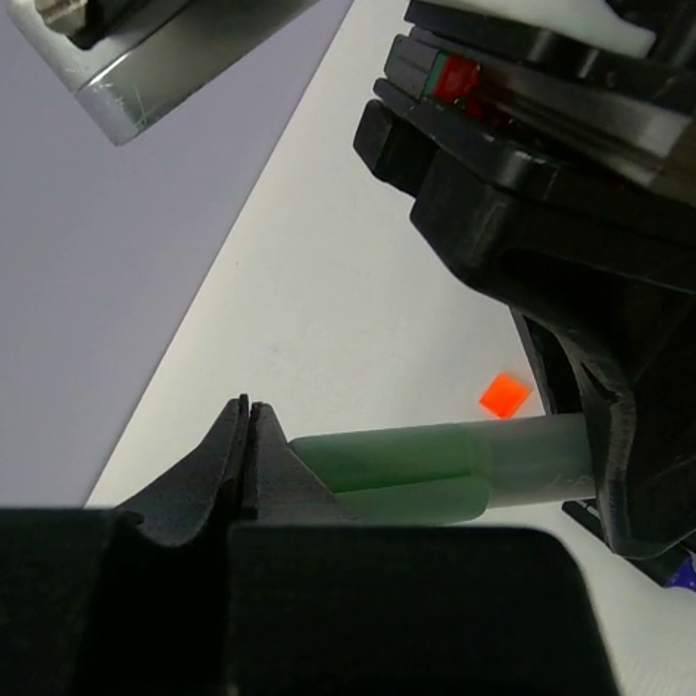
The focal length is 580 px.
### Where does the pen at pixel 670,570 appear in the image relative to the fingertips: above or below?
In the image, the pen at pixel 670,570 is below the fingertips.

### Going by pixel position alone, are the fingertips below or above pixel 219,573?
The fingertips appear above pixel 219,573 in the frame.

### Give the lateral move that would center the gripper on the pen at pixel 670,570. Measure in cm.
Best guess: 25.0 centimetres right.

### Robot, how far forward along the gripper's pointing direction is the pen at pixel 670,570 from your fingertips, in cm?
Around 4.0 centimetres forward.

